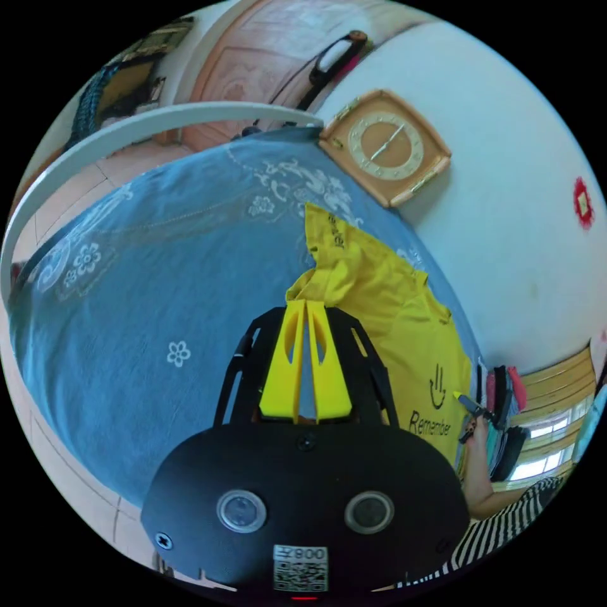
viewer distance to the spot at pixel (250, 172):
346mm
the spot at pixel (186, 229) depth:
235mm
the spot at pixel (461, 334) distance from viewpoint:
653mm
distant one of the spot at pixel (193, 429), the spot at pixel (168, 295):
the spot at pixel (168, 295)
